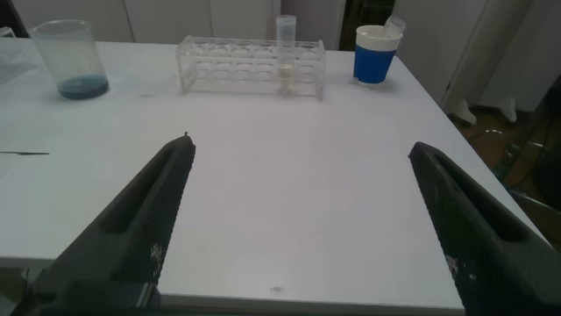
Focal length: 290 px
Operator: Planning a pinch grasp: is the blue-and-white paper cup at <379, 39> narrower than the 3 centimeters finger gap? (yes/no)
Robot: no
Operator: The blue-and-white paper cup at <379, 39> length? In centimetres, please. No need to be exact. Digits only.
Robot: 10
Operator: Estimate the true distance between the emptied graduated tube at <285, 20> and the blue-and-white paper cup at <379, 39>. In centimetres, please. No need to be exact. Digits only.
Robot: 16
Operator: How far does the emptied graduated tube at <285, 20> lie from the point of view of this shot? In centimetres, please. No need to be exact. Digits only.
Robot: 42
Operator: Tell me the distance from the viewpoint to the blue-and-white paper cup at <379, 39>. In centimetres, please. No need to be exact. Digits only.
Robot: 46
